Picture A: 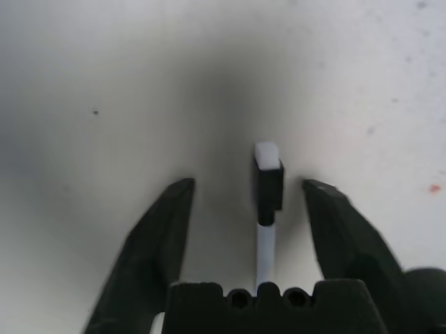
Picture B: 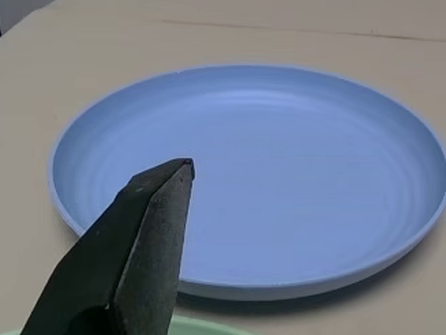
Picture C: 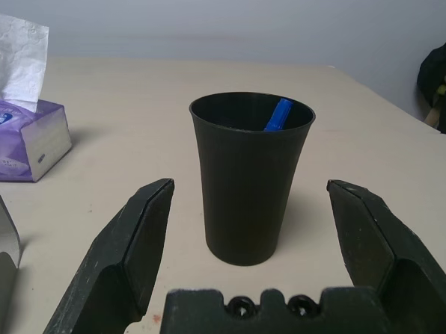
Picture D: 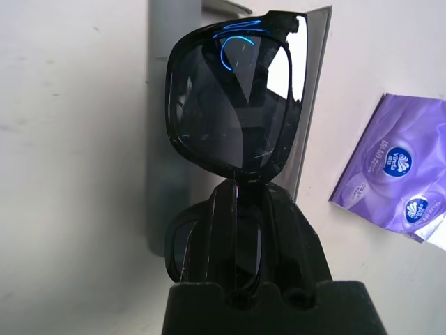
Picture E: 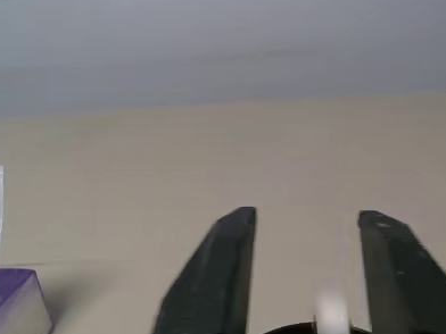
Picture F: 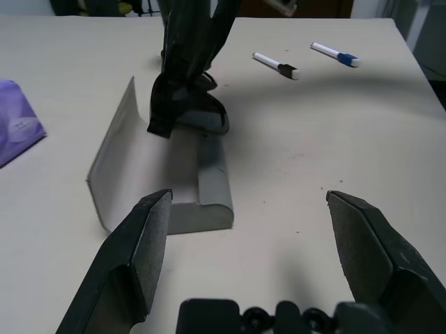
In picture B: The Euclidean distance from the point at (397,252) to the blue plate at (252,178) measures 9.6 cm.
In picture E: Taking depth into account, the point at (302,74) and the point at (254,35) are 18.2 cm apart.
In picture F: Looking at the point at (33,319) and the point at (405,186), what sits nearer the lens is the point at (33,319).
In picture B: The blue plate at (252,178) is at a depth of 27.7 cm.
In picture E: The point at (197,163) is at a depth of 70.0 cm.
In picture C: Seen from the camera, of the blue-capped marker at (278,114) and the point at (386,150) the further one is the point at (386,150).
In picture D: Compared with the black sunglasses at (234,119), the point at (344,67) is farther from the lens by 11.4 cm.
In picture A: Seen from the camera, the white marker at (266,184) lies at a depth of 11.6 cm.
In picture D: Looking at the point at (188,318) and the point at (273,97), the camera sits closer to the point at (188,318).
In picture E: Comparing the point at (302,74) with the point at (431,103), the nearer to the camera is the point at (431,103).
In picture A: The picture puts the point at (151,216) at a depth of 9.3 cm.
